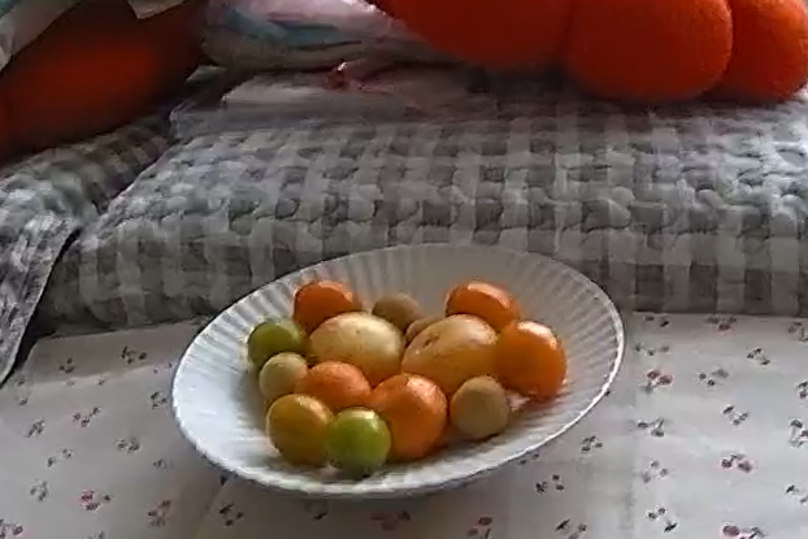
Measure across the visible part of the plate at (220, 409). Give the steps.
Actual size ≈ 21.0 cm
Opposite edges: (180, 425), (620, 318)
Size in pixels = √((620 − 180)² + (425 − 318)²) = 453 px
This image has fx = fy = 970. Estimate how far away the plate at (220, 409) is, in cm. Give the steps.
Depth = focal length × actual size ÷ size in pixels = 970 × 21.0 ÷ 453 = 45.0 cm
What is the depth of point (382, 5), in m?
0.667
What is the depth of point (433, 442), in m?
0.414
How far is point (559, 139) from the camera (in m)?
0.580
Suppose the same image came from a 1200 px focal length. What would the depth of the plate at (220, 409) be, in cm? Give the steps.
Depth = focal length × actual size ÷ size in pixels = 1200 × 21.0 ÷ 453 = 55.6 cm
